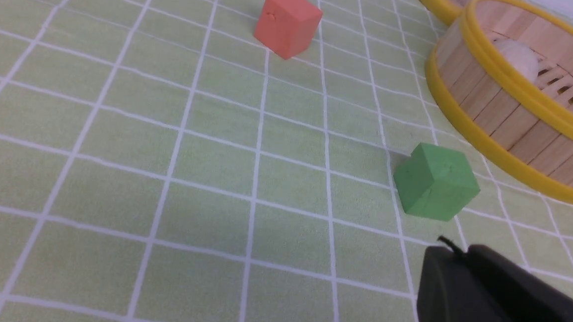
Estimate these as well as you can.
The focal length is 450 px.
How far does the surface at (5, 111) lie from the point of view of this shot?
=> ~23.0 centimeters
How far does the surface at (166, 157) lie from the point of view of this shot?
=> ~24.9 centimeters
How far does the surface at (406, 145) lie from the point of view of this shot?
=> ~34.3 centimeters
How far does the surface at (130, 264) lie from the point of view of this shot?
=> ~20.1 centimeters
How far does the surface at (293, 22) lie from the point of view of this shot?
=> ~33.8 centimeters
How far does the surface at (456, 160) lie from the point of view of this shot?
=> ~29.4 centimeters
